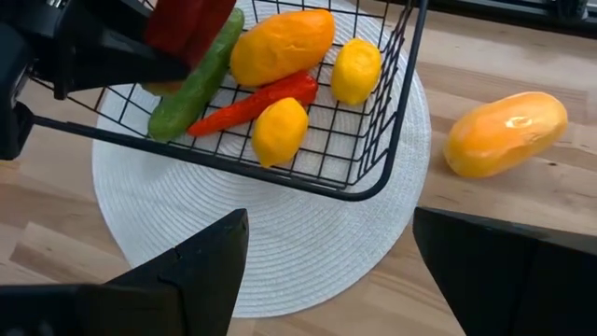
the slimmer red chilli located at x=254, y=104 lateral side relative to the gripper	left
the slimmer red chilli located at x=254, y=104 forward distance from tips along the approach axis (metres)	0.225
